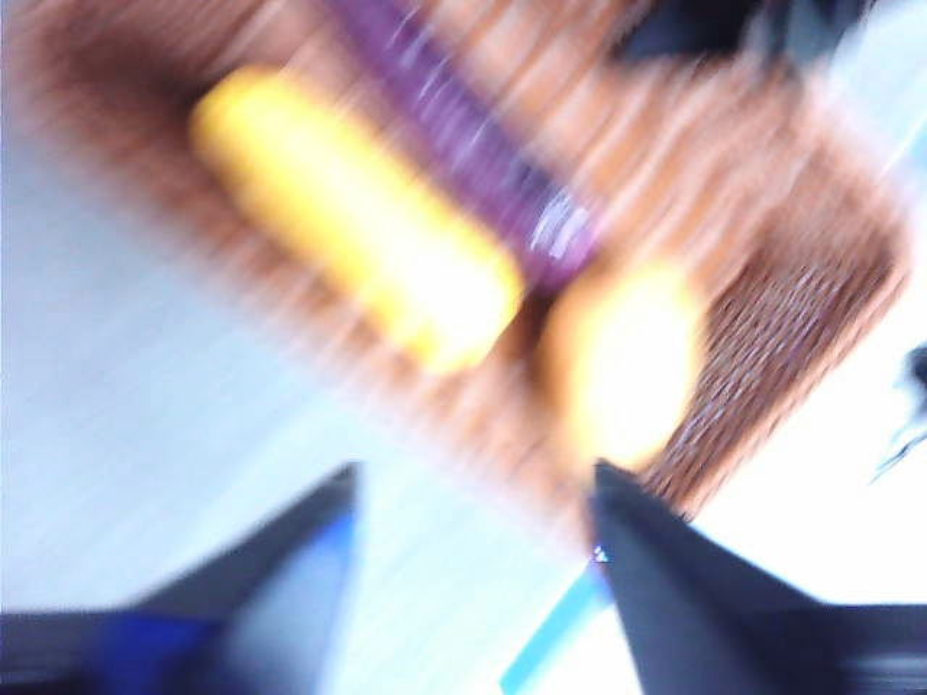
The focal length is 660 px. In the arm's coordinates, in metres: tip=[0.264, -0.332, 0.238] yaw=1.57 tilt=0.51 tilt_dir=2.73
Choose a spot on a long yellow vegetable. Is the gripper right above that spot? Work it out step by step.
Long yellow vegetable: at (307, 170)
Going straight down, the gripper lands at: (384, 442)
Offset right in the picture ~ -0.038 m
Offset up in the picture ~ 0.112 m
Picture right, in the arm's axes = (cos(yaw), sin(yaw)) = (cos(1.57), sin(1.57)) = (0.001, 1.000)
Picture up, in the arm's axes = (-sin(yaw), cos(yaw)) = (-1.000, 0.001)
Move = offset right * picture right + offset up * picture up = -0.038 * (0.001, 1.000) + 0.112 * (-1.000, 0.001) = (-0.112, -0.038) m
New position = tip + move = (0.264, -0.332) + (-0.112, -0.038) = (0.152, -0.370) m
Distance to move = sqrt((-0.112)**2 + (-0.038)**2) = 0.118 m
Lined up (within 0.02 m)? 0.118 >= 0.02, so no
